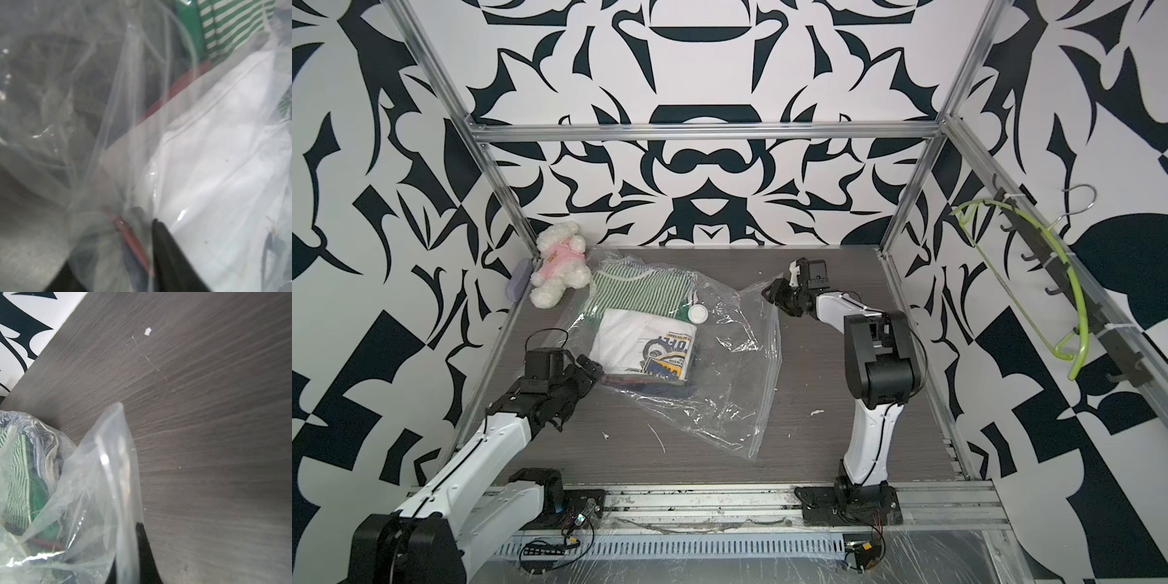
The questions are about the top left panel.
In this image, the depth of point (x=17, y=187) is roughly 0.090 m.
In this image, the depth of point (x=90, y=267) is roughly 0.081 m.
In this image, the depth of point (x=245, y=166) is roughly 0.128 m.
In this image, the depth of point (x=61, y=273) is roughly 0.058 m.
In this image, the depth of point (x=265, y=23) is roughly 0.188 m.
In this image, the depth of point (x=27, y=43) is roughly 0.081 m.
